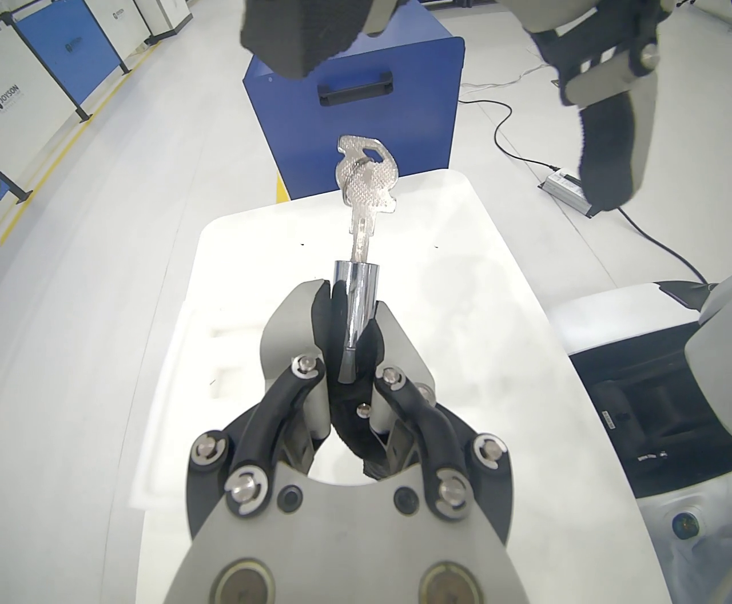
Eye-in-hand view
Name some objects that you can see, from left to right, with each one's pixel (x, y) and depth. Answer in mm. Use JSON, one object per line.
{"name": "white plastic tray", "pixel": [211, 373], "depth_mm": 403}
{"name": "blue cabinet", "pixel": [398, 87], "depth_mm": 509}
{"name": "silver power adapter", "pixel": [565, 187], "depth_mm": 1242}

